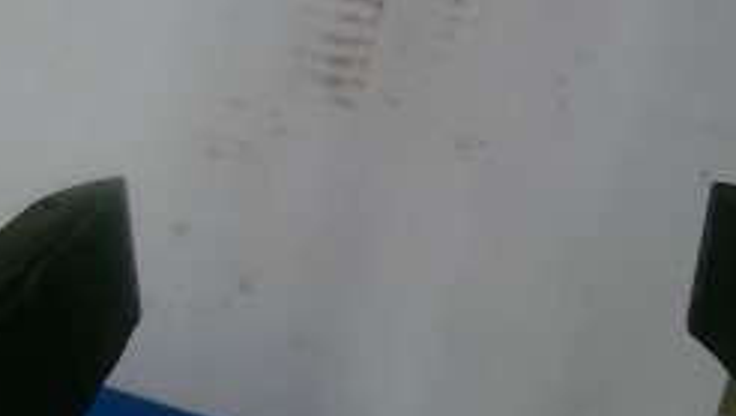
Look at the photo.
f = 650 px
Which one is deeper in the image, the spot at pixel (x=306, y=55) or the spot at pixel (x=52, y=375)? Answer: The spot at pixel (x=306, y=55)
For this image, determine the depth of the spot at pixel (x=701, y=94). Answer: 33.2 cm
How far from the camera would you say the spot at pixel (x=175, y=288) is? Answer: 37.1 cm
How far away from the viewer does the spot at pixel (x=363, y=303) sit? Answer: 35.9 cm
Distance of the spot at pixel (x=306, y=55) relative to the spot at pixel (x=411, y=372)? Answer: 18.2 cm
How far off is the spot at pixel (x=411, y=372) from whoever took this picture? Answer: 36.0 cm
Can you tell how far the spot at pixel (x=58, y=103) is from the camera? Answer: 36.8 cm
